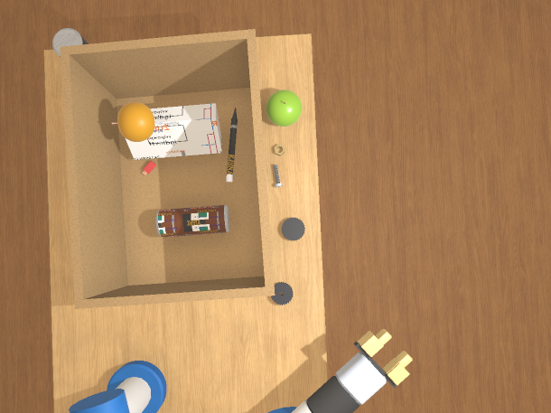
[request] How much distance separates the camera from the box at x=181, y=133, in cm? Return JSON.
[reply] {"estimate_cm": 83.5}
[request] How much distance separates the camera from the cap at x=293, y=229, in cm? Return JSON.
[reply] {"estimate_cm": 88.5}
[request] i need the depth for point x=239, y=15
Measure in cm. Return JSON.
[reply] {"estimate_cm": 167.3}
